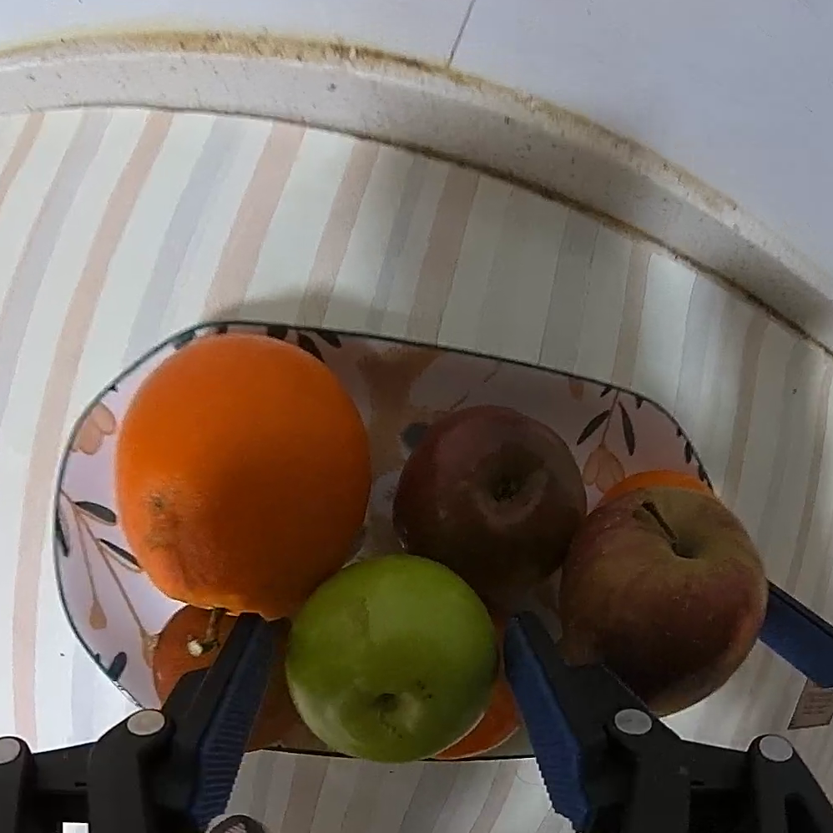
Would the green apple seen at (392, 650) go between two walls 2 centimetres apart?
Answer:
No.
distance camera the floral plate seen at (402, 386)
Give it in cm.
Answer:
18.3 centimetres.
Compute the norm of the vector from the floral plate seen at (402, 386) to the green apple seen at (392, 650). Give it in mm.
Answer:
109 millimetres.
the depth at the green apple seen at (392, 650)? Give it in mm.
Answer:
99 millimetres.
